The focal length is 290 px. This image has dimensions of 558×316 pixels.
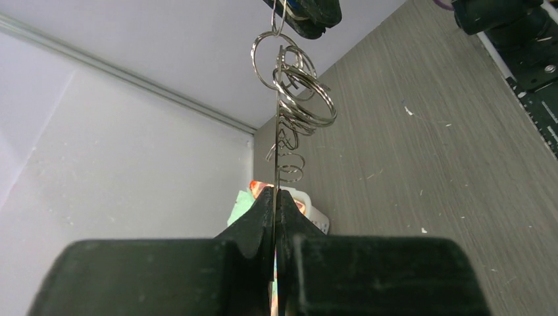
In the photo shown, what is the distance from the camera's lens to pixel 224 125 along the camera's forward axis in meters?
1.028

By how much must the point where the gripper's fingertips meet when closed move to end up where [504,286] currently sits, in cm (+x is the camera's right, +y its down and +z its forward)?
(29.2, 14.5, 21.1)

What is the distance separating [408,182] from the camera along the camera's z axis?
511 mm

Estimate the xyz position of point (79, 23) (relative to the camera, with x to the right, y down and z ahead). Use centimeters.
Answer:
(-51.7, -35.3, 72.8)

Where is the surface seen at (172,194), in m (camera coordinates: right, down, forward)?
(-0.299, 0.098, 0.800)

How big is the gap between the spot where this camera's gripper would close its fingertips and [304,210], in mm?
436

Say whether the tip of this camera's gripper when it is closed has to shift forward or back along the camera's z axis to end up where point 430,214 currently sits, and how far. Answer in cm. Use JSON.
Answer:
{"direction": "forward", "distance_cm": 31.3}

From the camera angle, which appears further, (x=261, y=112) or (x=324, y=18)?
(x=261, y=112)

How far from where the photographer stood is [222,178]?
3.045ft

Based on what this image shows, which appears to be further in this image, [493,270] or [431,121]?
[431,121]

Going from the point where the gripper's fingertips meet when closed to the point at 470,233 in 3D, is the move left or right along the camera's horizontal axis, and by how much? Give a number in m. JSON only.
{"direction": "right", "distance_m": 0.281}

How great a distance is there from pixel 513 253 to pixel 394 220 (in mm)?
174

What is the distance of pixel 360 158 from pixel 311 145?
180 mm

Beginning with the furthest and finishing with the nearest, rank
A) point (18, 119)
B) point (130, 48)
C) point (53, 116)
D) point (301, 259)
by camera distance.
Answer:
1. point (130, 48)
2. point (53, 116)
3. point (18, 119)
4. point (301, 259)

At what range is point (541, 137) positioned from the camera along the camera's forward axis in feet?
1.243

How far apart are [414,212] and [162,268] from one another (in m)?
0.521

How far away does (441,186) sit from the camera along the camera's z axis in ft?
1.518

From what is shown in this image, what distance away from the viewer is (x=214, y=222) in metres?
0.842

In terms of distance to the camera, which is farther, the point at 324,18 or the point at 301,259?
the point at 324,18

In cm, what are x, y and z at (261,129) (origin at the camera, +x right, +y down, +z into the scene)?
(-6.2, -11.0, 103.4)

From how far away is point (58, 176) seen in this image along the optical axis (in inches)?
25.63

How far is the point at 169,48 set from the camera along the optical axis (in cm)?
78.8

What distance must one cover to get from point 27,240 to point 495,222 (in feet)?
2.751

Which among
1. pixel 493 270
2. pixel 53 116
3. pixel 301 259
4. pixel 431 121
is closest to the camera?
pixel 301 259

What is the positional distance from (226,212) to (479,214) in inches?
26.00

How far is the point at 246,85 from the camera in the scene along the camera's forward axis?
2.965 ft

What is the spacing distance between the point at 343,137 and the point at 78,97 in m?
0.702
